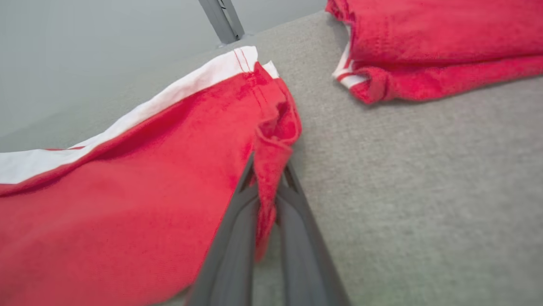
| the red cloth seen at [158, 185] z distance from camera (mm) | 136 |
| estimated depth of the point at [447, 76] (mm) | 120 |
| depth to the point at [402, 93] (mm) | 124 |
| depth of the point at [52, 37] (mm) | 531 |
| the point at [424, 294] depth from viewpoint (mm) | 81 |
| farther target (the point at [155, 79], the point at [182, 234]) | point at [155, 79] |
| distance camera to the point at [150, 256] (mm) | 111 |
